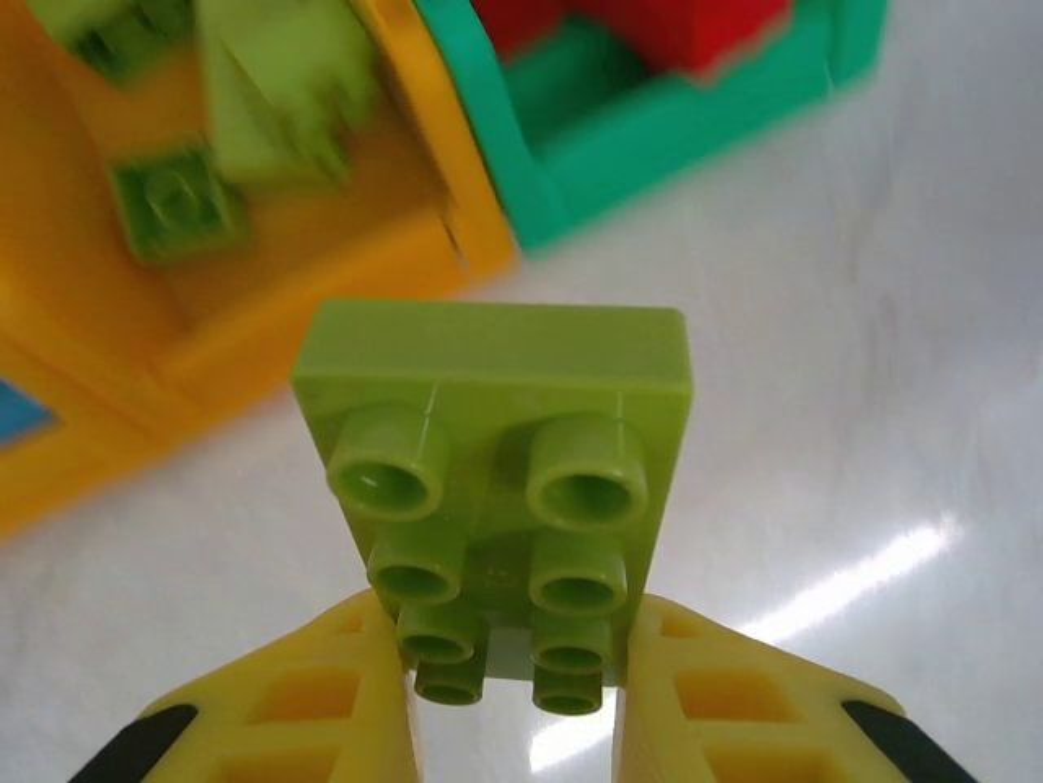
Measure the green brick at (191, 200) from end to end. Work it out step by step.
Actual size ≈ 3.4 cm
Endpoints: (121, 218), (230, 191)
Size in the image = √((230 − 121)² + (218 − 191)²) = 112 px
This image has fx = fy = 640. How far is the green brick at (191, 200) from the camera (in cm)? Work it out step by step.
Depth = focal length × actual size ÷ size in the image = 640 × 3.4 ÷ 112 = 19.4 cm
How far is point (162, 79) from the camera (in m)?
0.217
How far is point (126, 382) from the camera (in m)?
0.172
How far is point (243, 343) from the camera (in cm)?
18.1
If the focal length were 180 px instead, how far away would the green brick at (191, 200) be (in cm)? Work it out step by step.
Depth = focal length × actual size ÷ size in the image = 180 × 3.4 ÷ 112 = 5.5 cm
